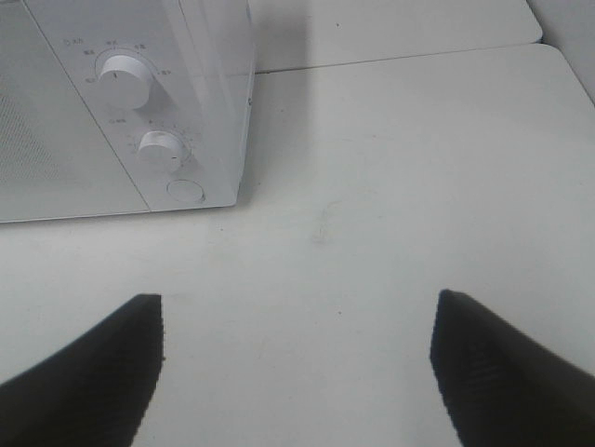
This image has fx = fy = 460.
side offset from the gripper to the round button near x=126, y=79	12.0 cm to the left
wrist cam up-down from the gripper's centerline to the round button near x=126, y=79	3.6 cm up
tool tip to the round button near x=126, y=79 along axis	25.3 cm
